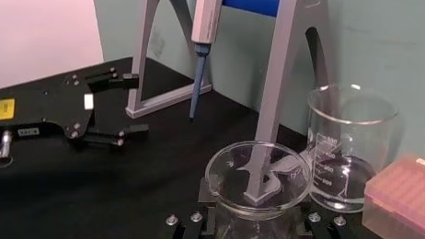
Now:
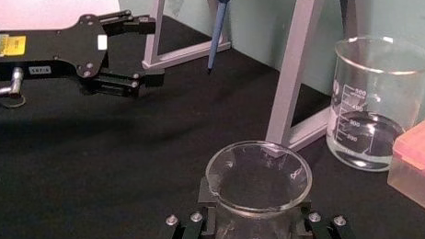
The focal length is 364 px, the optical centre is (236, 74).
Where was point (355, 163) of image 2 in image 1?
[331, 205]
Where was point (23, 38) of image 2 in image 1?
[12, 101]
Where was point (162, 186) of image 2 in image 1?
[148, 238]
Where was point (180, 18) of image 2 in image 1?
[162, 60]
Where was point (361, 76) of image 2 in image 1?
[332, 124]
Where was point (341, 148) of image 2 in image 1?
[318, 191]
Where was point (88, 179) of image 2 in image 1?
[76, 235]
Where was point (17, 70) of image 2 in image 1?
[6, 133]
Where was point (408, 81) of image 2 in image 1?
[376, 126]
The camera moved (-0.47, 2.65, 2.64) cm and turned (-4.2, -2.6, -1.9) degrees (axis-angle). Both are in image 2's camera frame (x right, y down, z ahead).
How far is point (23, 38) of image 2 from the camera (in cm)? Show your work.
In image 1: (12, 101)
Lens distortion: small
Without the rotation = (12, 101) rotated by (4.2, 2.6, 1.9) degrees = (34, 67)
Disparity in y = 67 - 38 = 29 px
Pixels from centre = 67 - 74 = -7 px
Depth = (focal length * move down - pixels from centre * move ahead) / disparity = (364 * 2.65 - (-7) * 2.64) / 29 = (964.6 - (-18.48)) / 29 = 983.08 / 29 = 33.9 cm
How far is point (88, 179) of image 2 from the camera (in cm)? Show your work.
In image 1: (76, 235)
Lens distortion: small
Without the rotation = (76, 235) rotated by (4.2, 2.6, 1.9) degrees = (95, 197)
Disparity in y = 197 - 179 = 18 px
Pixels from centre = 197 - 74 = 123 px
Depth = (focal length * move down - pixels from centre * move ahead) / disparity = (364 * 2.65 - 123 * 2.64) / 18 = (964.6 - 324.72) / 18 = 639.88 / 18 = 35.5 cm
